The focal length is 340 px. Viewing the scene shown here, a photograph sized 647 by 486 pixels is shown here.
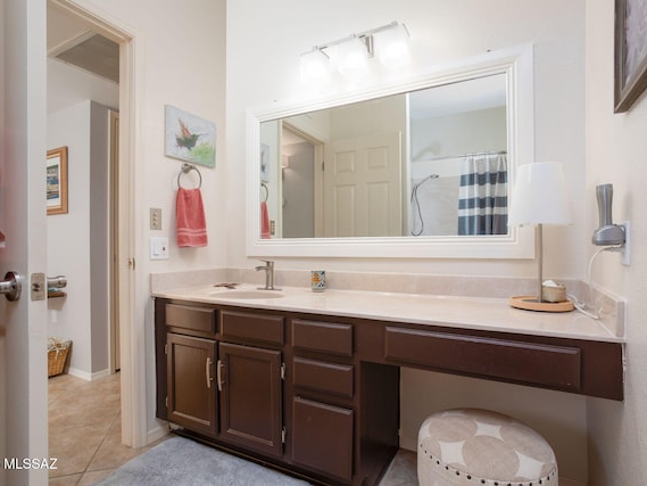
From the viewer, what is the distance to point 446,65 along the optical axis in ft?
5.39

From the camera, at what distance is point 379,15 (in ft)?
6.01

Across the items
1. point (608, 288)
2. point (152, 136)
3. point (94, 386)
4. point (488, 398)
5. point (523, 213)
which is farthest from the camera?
point (94, 386)

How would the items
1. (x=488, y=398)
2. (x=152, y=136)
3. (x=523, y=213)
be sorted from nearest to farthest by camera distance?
(x=523, y=213) < (x=488, y=398) < (x=152, y=136)

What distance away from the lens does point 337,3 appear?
6.36 ft

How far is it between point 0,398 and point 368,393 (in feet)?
3.74

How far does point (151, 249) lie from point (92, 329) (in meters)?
1.41

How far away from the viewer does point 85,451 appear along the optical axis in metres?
1.73

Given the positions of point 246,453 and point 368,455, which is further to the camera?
point 246,453

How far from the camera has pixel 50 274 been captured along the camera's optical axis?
3076 millimetres

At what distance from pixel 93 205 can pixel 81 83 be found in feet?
2.99

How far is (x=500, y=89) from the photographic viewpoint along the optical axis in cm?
156

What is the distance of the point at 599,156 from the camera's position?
3.94 ft

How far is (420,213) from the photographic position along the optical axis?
1.74 meters

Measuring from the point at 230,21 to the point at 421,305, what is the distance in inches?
89.1

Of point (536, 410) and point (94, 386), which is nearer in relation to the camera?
point (536, 410)

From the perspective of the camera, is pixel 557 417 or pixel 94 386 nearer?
pixel 557 417

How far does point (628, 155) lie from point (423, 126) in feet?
3.09

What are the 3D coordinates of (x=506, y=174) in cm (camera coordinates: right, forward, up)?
(85, 156, 31)

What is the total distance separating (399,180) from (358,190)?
24cm

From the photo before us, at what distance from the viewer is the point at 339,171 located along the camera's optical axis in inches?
77.9

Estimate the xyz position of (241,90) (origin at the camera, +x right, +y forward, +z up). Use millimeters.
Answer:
(-549, 2261, 1022)

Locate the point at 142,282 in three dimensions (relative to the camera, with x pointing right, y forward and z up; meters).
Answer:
(-0.97, 1.80, -0.21)
